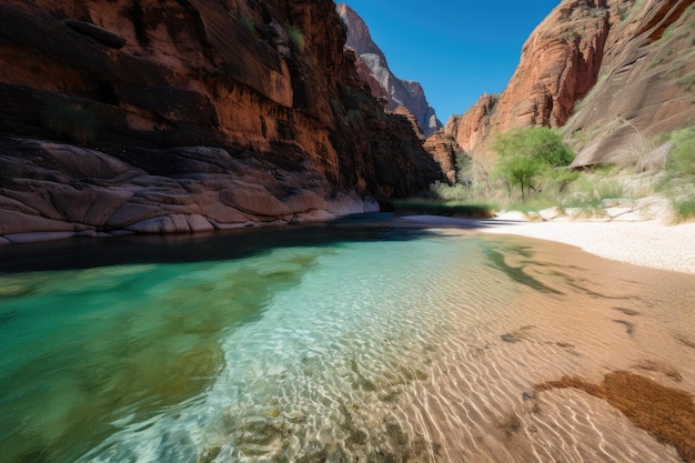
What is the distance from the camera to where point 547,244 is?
21.2ft

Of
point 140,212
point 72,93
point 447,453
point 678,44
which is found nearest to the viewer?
point 447,453

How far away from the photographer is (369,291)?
10.8ft

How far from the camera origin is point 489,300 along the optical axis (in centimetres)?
293

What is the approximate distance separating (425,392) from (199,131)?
1249 cm

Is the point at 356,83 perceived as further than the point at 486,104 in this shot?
No

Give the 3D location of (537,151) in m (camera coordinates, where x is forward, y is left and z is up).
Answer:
(18.31, -12.35, 5.18)

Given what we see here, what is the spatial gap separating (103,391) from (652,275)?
5653mm

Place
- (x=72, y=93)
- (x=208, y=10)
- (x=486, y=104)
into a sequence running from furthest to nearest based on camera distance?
(x=486, y=104) > (x=208, y=10) > (x=72, y=93)

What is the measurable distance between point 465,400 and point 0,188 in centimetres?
900

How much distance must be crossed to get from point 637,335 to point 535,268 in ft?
7.60

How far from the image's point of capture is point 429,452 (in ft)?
3.81

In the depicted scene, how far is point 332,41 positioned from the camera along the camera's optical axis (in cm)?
2298

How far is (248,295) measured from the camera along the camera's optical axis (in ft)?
10.3

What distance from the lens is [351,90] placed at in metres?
27.8

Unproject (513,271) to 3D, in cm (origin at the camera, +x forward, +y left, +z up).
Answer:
(413, -243, -58)

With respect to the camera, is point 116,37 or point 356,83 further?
point 356,83

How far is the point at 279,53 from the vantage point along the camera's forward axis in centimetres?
1581

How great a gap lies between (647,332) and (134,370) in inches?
142

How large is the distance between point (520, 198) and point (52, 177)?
840 inches

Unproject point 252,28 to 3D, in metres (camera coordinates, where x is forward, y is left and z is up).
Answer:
(14.32, 4.81, 10.30)

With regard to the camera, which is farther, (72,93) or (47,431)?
(72,93)

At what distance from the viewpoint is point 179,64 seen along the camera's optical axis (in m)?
11.5
